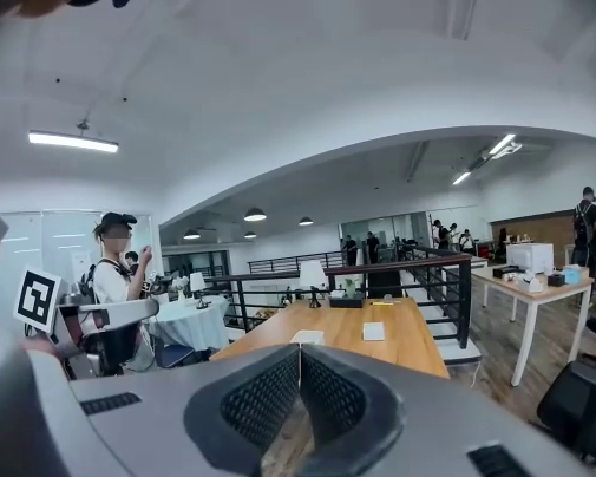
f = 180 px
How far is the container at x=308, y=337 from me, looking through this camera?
77 centimetres
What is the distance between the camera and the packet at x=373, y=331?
74 centimetres
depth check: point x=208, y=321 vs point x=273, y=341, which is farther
Point x=208, y=321
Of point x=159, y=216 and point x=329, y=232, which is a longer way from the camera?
Point x=329, y=232
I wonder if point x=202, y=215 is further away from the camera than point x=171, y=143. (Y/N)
Y
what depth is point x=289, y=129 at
193 centimetres
